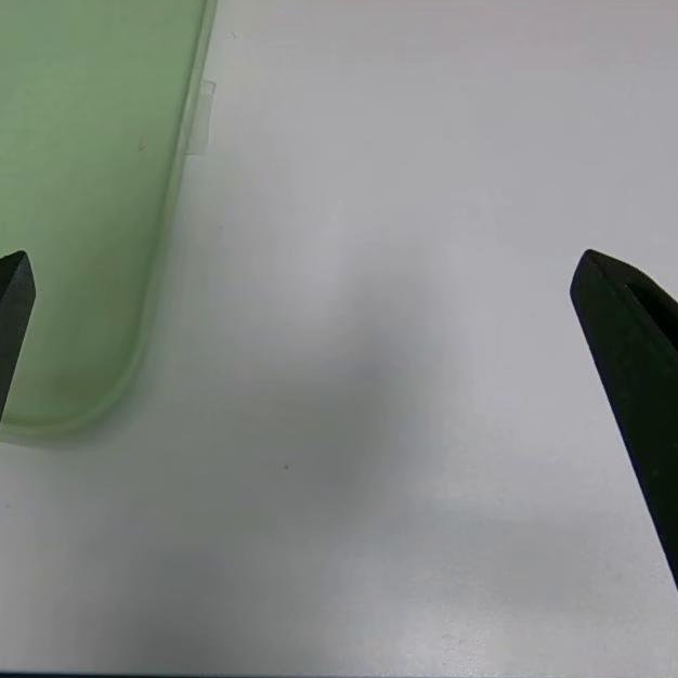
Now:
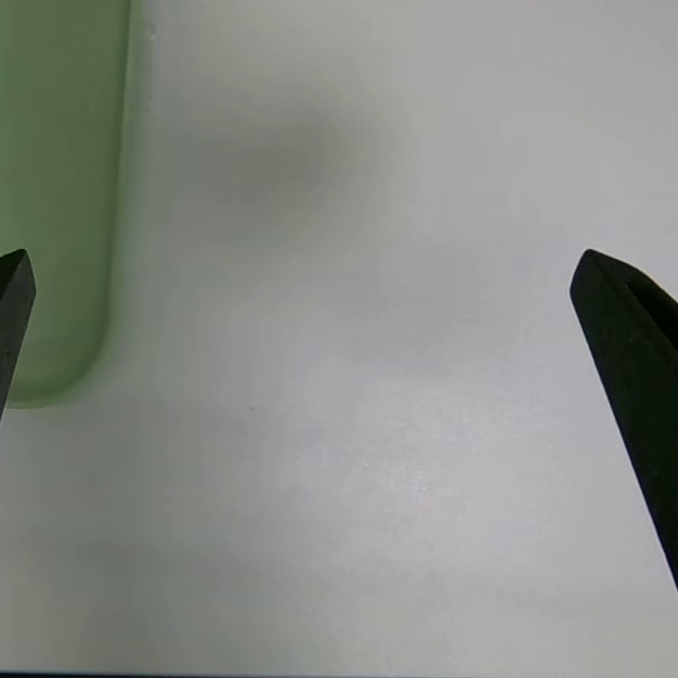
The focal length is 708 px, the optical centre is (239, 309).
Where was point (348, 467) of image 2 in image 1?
[400, 544]
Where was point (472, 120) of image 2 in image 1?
[528, 177]
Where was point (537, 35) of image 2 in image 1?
[588, 106]
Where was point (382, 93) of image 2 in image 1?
[435, 150]
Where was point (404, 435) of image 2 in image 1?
[469, 509]
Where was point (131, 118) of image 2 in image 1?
[184, 161]
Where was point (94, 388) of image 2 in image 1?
[109, 427]
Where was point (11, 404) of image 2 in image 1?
[14, 439]
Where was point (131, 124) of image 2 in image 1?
[184, 166]
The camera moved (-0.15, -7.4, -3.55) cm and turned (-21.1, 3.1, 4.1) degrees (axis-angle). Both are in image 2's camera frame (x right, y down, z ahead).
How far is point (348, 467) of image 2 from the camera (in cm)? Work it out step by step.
Match in image 1: (400, 544)
Lens distortion: small
Corrected for the turn = (400, 544) rotated by (21.1, -3.1, -4.1) degrees = (360, 264)
Shift in y = 264 − 467 = -203 px
Pixels from centre = 264 − 309 = -45 px
Depth = (focal length × move down − pixels from centre × move ahead) ÷ shift = (708 × (-7.4) − (-45) × (-3.55)) ÷ (-203) = (-5239.2 − 159.75) ÷ (-203) = -5398.95 ÷ (-203) = 26.6 cm
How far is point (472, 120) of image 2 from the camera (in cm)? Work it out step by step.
Match in image 1: (528, 177)
Lens distortion: small
Corrected for the turn = (528, 177) rotated by (21.1, -3.1, -4.1) degrees = (504, -144)
Shift in y = -144 − 120 = -264 px
Pixels from centre = -144 − 309 = -453 px
Depth = (focal length × move down − pixels from centre × move ahead) ÷ shift = (708 × (-7.4) − (-453) × (-3.55)) ÷ (-264) = (-5239.2 − 1608.15) ÷ (-264) = -6847.35 ÷ (-264) = 25.9 cm
